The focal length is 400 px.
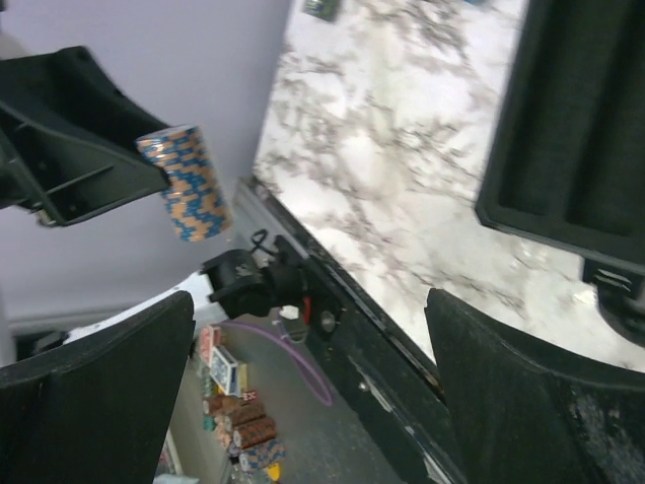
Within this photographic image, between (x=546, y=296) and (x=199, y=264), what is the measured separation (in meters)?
0.698

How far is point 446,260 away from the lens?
40.8cm

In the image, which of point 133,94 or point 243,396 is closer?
point 133,94

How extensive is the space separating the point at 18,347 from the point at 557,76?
640mm

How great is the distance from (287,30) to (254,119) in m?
0.168

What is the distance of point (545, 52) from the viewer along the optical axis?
0.926 feet

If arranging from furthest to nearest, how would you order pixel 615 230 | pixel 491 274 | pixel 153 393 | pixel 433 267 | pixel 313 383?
pixel 313 383
pixel 433 267
pixel 491 274
pixel 615 230
pixel 153 393

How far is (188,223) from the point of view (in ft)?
0.806

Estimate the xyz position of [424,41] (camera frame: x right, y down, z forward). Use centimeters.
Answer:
(10.9, -21.5, 42.2)

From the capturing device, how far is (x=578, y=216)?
26.6 cm

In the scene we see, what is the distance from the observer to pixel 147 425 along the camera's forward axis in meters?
0.108

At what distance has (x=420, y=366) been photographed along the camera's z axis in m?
0.444

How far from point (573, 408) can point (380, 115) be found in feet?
1.498

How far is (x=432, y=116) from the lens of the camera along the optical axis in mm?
417

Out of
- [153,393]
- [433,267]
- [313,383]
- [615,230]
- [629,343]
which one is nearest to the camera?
[153,393]

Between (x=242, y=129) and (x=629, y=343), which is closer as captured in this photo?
(x=629, y=343)

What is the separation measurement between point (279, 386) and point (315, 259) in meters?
0.253

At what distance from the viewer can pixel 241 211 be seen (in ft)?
2.643

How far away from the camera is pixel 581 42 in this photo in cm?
27.3

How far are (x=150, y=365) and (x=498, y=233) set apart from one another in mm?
329

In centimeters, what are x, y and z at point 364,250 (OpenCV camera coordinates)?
(5.4, 1.0, 51.0)

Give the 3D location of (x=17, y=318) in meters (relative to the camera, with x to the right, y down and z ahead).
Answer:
(-0.560, 0.140, 0.725)

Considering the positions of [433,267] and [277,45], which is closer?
[433,267]
